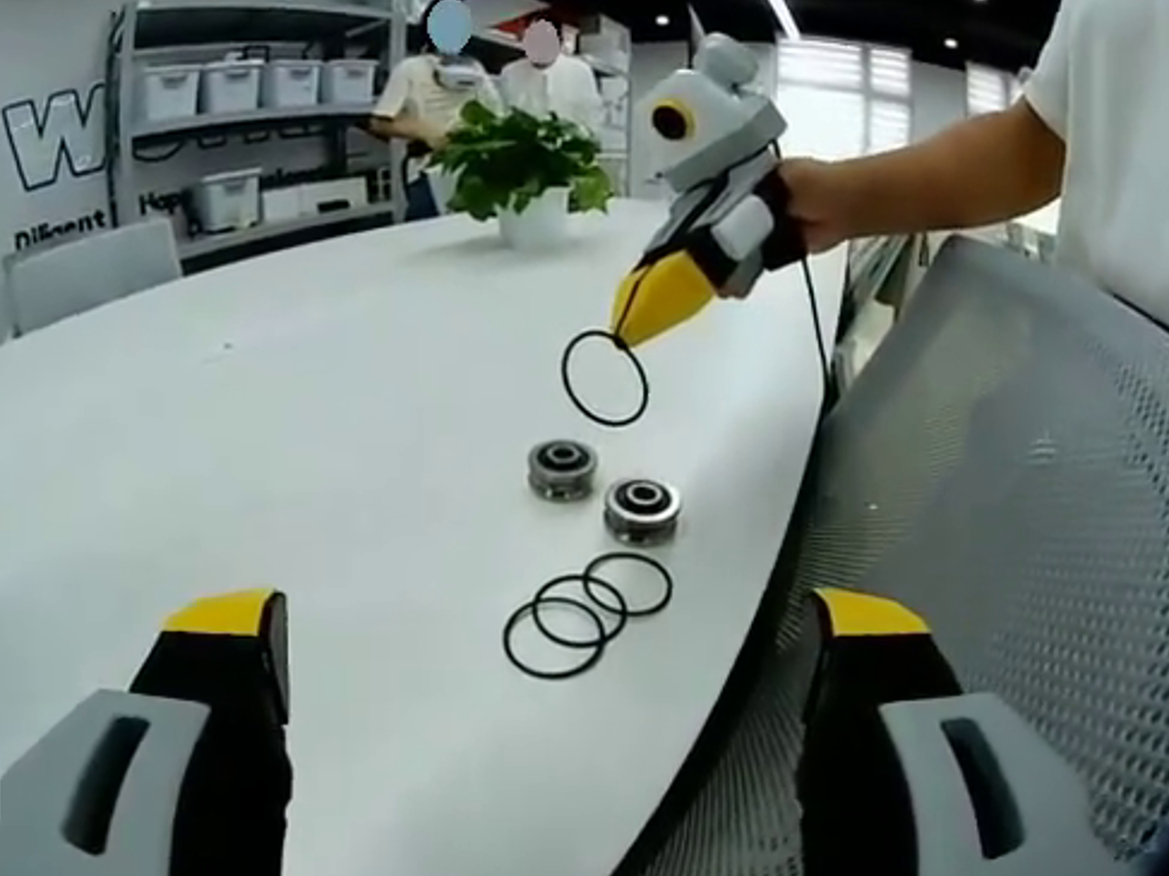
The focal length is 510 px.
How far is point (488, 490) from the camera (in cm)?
30.1
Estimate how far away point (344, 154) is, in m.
2.65
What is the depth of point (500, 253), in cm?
96.7
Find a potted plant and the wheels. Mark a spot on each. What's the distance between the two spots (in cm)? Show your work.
Potted plant: at (517, 164), depth: about 90.4 cm
Wheels: at (560, 469), depth: about 29.3 cm
Offset across the image: about 44.8 cm
Depth offset = 90.4 - 29.3 = 61.1 cm
Straight-line distance = sqrt(offset across the image^2 + depth offset^2) = sqrt(44.8^2 + 61.1^2) = 75.8 cm
